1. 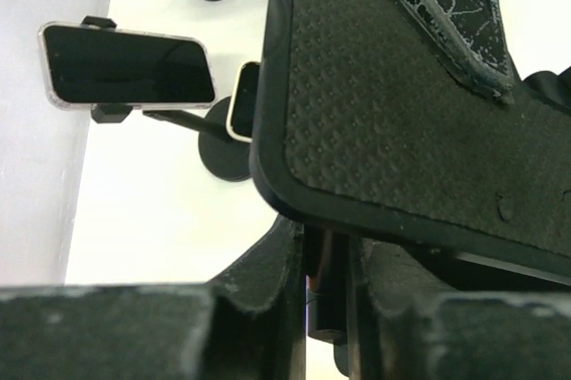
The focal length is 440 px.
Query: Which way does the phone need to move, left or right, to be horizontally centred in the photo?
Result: Right.
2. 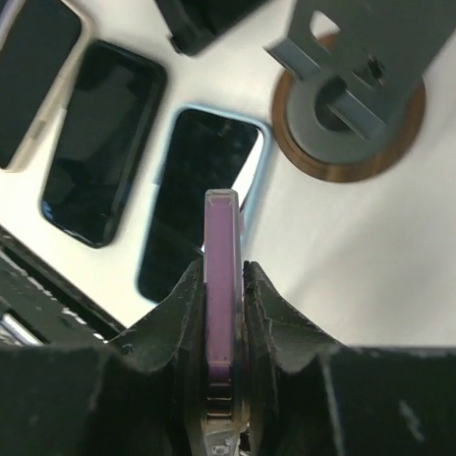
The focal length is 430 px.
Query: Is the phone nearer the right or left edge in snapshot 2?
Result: Left.
